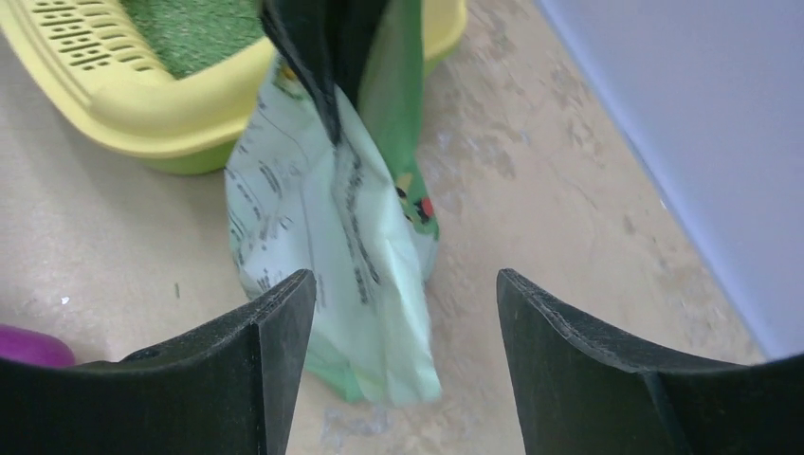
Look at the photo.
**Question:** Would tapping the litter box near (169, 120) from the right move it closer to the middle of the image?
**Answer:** No.

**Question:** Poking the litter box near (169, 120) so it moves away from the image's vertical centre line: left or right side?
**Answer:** Right.

